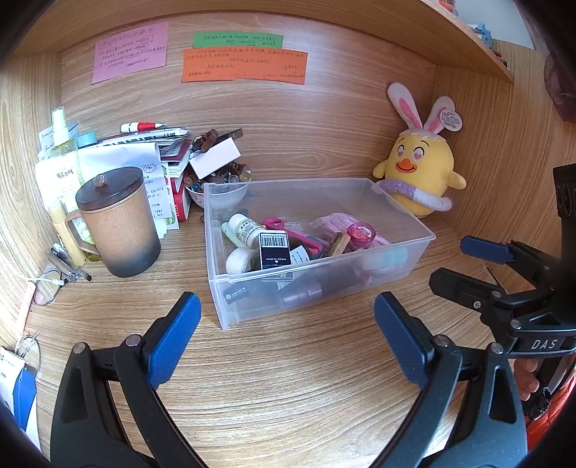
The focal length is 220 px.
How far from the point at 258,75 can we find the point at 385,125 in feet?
0.942

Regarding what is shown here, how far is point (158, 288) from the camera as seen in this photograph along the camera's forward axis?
0.222m

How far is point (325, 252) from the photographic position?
25.5 cm

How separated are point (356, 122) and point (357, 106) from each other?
1.39 inches

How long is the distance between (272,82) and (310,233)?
0.265 m

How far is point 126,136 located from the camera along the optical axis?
0.728ft

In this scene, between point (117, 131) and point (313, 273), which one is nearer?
point (313, 273)

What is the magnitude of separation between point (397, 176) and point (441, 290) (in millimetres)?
322

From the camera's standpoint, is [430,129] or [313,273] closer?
[313,273]

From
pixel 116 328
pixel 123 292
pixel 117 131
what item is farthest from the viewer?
pixel 117 131

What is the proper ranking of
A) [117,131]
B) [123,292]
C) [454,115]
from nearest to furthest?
[123,292] < [117,131] < [454,115]

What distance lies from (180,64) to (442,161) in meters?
0.488

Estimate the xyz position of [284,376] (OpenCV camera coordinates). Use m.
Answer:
(-0.003, 0.127, 0.166)

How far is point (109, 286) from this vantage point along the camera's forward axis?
0.679 ft

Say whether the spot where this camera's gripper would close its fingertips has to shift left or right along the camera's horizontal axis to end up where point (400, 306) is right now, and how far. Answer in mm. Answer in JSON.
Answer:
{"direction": "right", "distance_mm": 53}

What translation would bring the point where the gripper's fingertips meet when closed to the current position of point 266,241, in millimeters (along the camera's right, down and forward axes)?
(-19, -27, 75)

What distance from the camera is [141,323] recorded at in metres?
0.183

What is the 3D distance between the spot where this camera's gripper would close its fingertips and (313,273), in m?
0.060

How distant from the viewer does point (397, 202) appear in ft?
0.944

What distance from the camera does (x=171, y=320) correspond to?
8.0cm

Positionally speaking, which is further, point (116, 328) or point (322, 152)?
point (322, 152)

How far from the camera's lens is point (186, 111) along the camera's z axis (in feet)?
1.004

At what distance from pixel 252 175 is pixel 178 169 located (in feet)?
0.550

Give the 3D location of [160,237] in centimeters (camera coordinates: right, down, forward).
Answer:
(-19.0, 0.7, 29.3)

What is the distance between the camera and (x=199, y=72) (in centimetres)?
27.0

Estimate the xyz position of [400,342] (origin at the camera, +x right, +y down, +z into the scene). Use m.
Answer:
(0.048, 0.046, 0.075)

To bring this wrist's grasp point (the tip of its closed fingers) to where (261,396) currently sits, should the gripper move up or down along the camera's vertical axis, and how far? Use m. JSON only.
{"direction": "down", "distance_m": 0.104}
